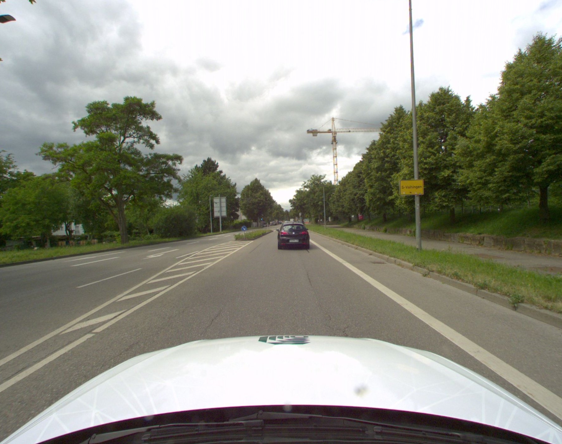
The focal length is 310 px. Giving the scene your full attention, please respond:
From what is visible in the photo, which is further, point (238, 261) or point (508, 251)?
point (508, 251)

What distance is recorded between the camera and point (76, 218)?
60.9 m

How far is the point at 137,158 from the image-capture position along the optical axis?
2441 centimetres

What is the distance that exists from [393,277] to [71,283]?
830 centimetres

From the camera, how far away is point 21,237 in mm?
52342

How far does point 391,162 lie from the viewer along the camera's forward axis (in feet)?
105

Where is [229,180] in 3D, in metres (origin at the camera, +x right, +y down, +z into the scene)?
(-10.65, -8.41, 62.56)

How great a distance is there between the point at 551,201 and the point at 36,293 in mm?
24575

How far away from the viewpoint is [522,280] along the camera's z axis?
579 cm

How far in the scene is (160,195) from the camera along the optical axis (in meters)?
26.7

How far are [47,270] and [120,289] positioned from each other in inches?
238

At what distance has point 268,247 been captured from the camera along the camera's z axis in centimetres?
1734

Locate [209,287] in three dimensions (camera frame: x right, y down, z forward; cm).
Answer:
(-163, 147, 690)

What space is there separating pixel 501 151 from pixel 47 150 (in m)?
28.1

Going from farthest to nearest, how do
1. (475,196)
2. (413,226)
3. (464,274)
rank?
1. (413,226)
2. (475,196)
3. (464,274)

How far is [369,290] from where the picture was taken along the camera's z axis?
6438 millimetres

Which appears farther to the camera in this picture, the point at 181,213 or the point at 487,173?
the point at 181,213

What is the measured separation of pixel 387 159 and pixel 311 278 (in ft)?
89.4

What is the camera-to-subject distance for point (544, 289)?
5.04 m

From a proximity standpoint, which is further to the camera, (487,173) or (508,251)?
(487,173)

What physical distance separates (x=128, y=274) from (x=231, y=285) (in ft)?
12.8

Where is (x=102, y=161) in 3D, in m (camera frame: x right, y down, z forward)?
(-11.77, -3.92, 19.92)

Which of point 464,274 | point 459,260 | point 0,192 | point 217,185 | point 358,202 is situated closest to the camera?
point 464,274
